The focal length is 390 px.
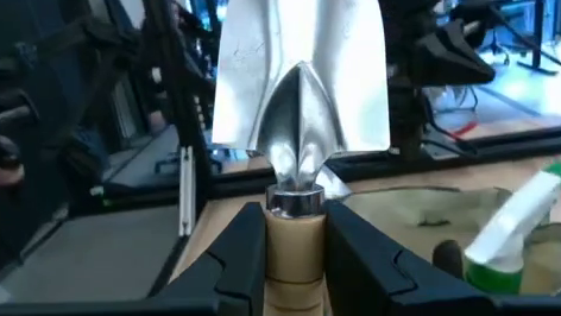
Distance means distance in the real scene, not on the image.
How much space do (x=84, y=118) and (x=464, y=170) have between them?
0.680 meters

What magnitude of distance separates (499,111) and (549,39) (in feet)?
6.187

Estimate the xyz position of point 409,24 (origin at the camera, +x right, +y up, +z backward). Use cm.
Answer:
(14.0, 14.6, -42.6)

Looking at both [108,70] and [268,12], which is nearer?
[268,12]

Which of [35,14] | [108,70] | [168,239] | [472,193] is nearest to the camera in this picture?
[472,193]

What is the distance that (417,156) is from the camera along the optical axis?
65.6 centimetres

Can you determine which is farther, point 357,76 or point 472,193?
point 472,193

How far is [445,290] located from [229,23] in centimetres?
7.7

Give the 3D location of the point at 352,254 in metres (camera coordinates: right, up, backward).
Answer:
(0.015, -0.020, -0.083)

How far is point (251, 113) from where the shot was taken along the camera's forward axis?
9.7cm

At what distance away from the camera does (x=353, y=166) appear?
2.216 ft

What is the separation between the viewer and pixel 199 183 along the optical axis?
26.94 inches

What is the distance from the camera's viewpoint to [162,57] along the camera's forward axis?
608 millimetres

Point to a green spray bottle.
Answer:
[512, 231]

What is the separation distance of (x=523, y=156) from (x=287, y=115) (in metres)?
0.668

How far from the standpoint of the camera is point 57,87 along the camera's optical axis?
106.43 inches

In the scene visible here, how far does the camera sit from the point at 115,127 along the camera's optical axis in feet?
11.800

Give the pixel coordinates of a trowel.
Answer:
(294, 64)

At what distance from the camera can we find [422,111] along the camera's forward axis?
612 mm
